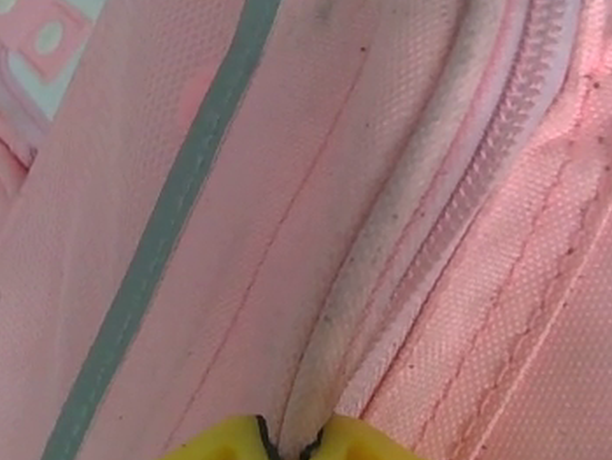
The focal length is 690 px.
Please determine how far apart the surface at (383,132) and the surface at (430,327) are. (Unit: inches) 1.1 in
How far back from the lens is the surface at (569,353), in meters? 0.106 m
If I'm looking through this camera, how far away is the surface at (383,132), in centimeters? 8.9 cm
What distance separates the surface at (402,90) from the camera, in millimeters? 89 mm
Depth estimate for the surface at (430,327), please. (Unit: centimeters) 9.4 cm
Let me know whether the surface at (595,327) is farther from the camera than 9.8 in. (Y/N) N
